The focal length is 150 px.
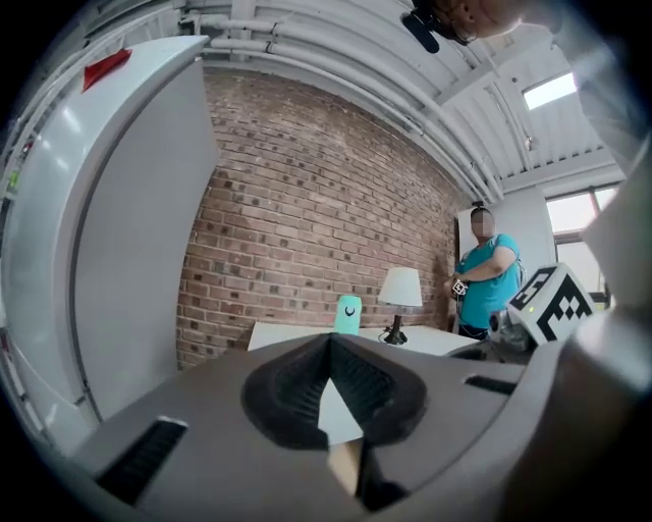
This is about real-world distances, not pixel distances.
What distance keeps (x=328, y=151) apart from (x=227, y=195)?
2.183 ft

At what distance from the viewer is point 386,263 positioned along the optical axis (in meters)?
0.976

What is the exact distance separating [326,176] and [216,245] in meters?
0.701

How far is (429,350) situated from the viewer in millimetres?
567

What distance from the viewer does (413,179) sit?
117.9cm

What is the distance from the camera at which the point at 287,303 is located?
724mm

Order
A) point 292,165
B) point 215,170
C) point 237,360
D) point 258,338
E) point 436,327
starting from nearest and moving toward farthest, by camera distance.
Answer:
point 237,360
point 258,338
point 215,170
point 292,165
point 436,327

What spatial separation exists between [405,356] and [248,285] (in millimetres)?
724

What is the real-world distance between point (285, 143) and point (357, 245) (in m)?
0.749

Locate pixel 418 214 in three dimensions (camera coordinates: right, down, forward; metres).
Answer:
(0.758, -0.378, 1.155)

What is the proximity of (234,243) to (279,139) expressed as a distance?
664mm

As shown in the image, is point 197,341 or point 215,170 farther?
point 215,170

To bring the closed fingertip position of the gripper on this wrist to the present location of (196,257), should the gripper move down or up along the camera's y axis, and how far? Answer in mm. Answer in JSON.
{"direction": "up", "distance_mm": 63}

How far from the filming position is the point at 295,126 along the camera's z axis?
795mm

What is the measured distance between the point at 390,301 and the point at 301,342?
62.4cm

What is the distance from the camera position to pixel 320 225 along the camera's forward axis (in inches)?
32.12

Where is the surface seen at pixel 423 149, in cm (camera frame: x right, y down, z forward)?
(107.8, -124.8, 134.9)

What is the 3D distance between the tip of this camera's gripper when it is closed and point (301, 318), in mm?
693

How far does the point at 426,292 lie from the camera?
113.4 centimetres

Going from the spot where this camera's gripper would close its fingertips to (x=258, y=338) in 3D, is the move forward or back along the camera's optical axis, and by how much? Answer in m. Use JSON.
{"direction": "forward", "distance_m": 0.383}

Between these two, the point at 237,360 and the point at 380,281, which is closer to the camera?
the point at 237,360

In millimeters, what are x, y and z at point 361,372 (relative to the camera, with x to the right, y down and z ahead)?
(18, 63, 73)

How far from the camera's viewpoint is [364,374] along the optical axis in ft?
0.231

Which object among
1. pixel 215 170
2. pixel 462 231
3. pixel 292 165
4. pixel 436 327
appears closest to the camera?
pixel 215 170

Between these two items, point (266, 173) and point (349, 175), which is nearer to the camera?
point (266, 173)

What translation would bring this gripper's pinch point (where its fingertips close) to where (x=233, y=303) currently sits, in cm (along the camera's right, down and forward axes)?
(-44.0, 14.8, 51.8)

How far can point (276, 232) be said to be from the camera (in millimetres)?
726
